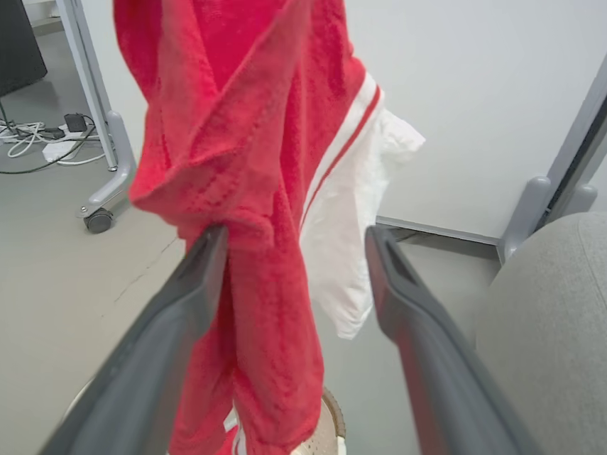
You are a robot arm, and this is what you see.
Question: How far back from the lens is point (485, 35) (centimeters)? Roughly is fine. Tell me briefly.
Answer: Measured from the camera, point (485, 35) is 53 centimetres away.

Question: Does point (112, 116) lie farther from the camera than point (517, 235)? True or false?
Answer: true

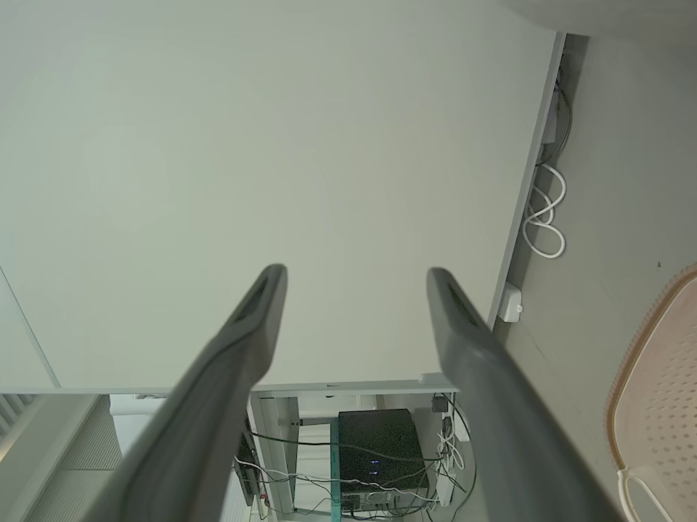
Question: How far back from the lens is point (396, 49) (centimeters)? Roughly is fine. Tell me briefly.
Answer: Measured from the camera, point (396, 49) is 61 centimetres away.

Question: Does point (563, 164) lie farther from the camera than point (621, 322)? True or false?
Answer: true

